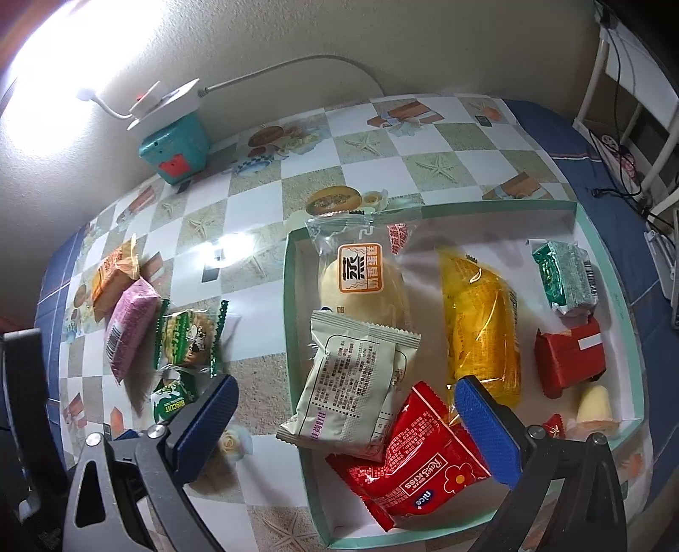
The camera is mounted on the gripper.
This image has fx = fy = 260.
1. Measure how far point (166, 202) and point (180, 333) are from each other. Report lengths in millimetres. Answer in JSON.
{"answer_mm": 226}
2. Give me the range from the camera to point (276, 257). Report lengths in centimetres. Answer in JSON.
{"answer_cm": 22.3}
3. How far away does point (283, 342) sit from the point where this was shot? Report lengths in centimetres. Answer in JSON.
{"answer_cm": 19.5}
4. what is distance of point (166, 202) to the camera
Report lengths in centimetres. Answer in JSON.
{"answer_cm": 28.9}
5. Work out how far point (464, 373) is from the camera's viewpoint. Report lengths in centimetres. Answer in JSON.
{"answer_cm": 13.4}
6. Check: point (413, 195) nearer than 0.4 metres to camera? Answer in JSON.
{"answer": true}
